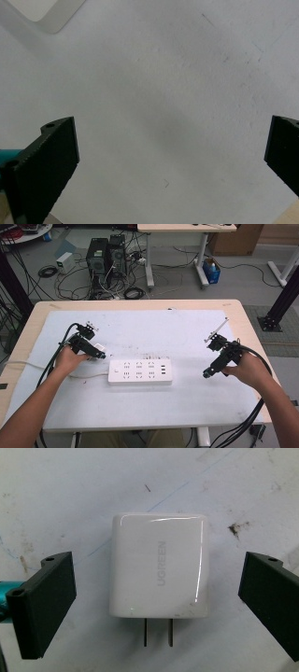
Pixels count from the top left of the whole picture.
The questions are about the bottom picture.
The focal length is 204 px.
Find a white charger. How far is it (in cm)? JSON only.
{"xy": [158, 564], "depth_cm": 9.3}
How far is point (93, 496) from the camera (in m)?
0.125
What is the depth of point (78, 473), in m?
0.127
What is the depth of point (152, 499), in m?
0.125
